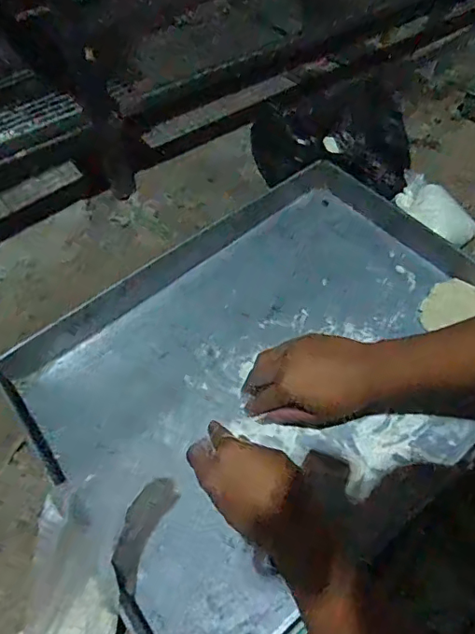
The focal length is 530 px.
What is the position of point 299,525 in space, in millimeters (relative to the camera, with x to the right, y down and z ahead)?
(56, 185, 481)

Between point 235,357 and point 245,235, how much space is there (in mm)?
194

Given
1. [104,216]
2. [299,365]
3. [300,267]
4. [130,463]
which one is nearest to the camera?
[299,365]

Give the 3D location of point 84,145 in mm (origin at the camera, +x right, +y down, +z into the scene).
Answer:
(-238, -270, 836)

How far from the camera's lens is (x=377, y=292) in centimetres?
66.3

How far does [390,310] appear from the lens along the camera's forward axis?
643 millimetres

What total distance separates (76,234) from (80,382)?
26.1cm

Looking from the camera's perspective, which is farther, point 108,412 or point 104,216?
point 104,216

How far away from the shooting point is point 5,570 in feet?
1.752

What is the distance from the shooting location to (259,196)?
2.500 ft

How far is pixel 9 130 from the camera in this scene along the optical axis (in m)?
0.690

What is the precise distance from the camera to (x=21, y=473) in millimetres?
594

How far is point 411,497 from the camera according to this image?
50.3 cm

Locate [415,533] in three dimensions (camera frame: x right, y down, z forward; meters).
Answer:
(0.160, 0.194, 0.475)

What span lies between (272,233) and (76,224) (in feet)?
0.981

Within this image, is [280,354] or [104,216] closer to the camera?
[280,354]

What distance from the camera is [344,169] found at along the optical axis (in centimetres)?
72.0

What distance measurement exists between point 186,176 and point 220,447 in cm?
48.0

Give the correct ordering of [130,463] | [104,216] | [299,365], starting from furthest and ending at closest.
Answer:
[104,216] > [130,463] > [299,365]

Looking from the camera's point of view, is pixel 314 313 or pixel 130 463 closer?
pixel 130 463

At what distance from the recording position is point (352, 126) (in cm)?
76.9

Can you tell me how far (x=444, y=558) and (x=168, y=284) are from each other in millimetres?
445

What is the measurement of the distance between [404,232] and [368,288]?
8.9 cm
